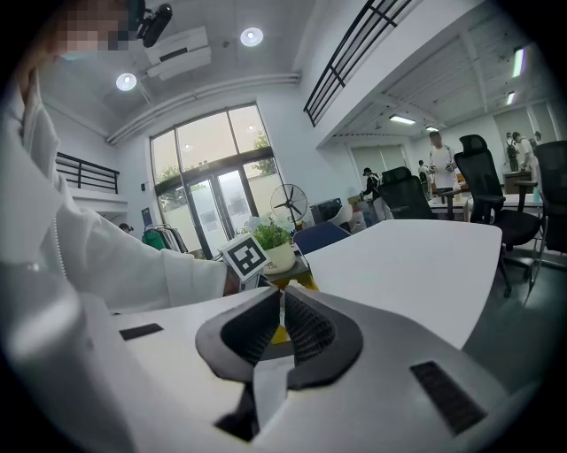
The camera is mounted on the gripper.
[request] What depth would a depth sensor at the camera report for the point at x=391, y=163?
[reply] It's 3.91 meters away.
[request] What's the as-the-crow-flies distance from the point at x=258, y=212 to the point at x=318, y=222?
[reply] ~1.57 meters
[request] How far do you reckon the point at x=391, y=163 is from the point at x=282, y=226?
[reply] 5.73 meters or so.
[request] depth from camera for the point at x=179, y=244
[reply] Estimated at 2.60 meters.
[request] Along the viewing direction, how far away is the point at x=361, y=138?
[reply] The depth is 3.55 meters.
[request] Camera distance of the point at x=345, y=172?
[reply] Roughly 3.56 meters from the viewpoint.
